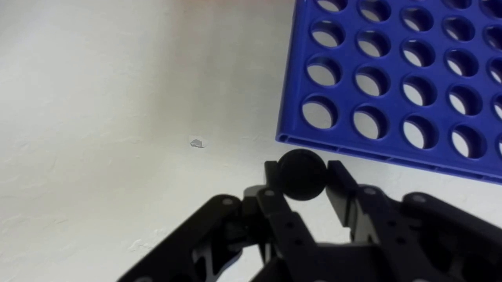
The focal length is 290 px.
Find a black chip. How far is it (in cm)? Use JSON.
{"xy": [302, 175], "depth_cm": 16.8}
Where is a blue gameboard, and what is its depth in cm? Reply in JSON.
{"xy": [393, 106], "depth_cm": 19.5}
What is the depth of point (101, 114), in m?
0.296
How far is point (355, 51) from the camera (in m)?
0.204
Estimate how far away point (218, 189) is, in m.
0.296
